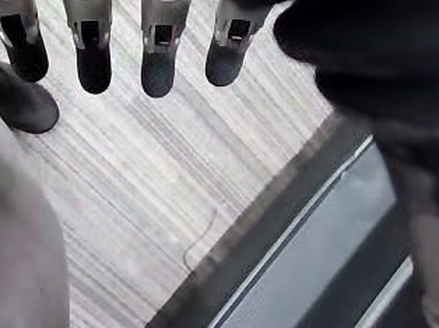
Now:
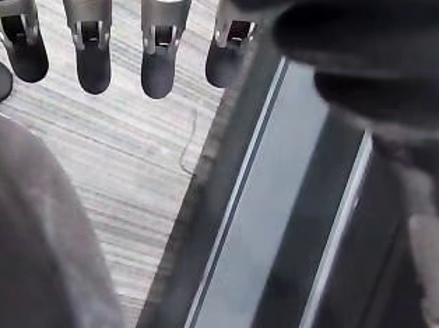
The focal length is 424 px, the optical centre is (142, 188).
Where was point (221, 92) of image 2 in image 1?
[247, 202]
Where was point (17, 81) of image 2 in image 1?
[59, 123]
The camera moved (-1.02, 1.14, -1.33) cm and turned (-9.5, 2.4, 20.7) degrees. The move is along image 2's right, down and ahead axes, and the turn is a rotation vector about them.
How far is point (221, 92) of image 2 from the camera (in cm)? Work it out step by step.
Match in image 1: (247, 202)
Lens distortion: small
Corrected for the turn = (247, 202) rotated by (9.5, -2.4, -20.7) degrees = (216, 98)
Disparity in y = 98 - 92 = 6 px, too small to triangulate
Depth ~ 70.3 cm
